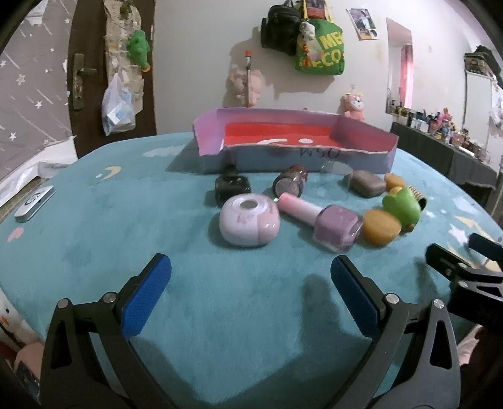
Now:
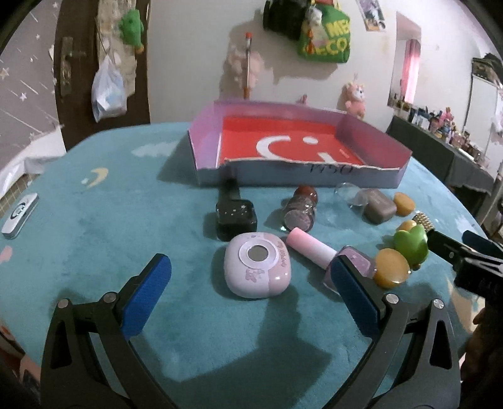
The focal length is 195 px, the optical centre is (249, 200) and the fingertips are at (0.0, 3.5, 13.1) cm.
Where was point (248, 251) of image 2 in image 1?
[240, 203]
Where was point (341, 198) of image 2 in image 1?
[331, 178]
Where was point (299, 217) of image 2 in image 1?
[288, 186]
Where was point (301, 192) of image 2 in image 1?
[291, 168]
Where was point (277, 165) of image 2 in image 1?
[271, 150]
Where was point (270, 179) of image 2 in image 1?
[266, 164]
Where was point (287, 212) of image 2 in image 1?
[277, 181]
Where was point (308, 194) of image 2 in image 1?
[297, 170]
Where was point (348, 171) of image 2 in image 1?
[336, 155]
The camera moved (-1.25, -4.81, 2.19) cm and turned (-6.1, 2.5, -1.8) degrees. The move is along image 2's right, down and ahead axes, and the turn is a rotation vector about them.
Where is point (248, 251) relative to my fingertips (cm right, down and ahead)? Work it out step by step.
Match in image 1: (240, 203)
Lens distortion: small
With the camera's turn undone = (240, 203) rotated by (6.1, -2.5, 1.8) degrees = (232, 182)
Shift in y = 182 − 251 = -69 px
Pixels from centre = 182 − 200 = -18 px
Depth = (focal length × move down − pixels from centre × move ahead) / shift = (195 × (-4.81) − (-18) × 2.19) / (-69) = (-937.95 − (-39.42)) / (-69) = -898.53 / (-69) = 13.0 cm
Right of the camera = (x − centre x) × depth / focal length = (248 − 249) × 13.0 / 195 = -0.1 cm
Down from the camera = (y − centre y) × depth / focal length = (251 − 200) × 13.0 / 195 = 3.4 cm
Offset = (right, down, depth) − fingertips = (-0.1, 3.4, 13.0) − (0.0, 3.5, 13.1) = (-0.1, -0.1, -0.1) cm
Would closing now pinch that exact spot? yes
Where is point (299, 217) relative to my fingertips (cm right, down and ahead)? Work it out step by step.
Match in image 1: (288, 186)
Lens distortion: small
With the camera's turn undone = (288, 186) rotated by (6.1, -2.5, 1.8) degrees = (280, 166)
Shift in y = 166 − 217 = -51 px
Pixels from centre = 166 − 200 = -34 px
Depth = (focal length × move down − pixels from centre × move ahead) / shift = (195 × (-4.81) − (-34) × 2.19) / (-51) = (-937.95 − (-74.46)) / (-51) = -863.49 / (-51) = 16.9 cm
Right of the camera ≈ 4.5 cm
Down from the camera ≈ 1.6 cm
Offset = (right, down, depth) − fingertips = (4.5, 1.6, 16.9) − (0.0, 3.5, 13.1) = (4.5, -1.9, 3.8) cm
Would closing now pinch that exact spot? no
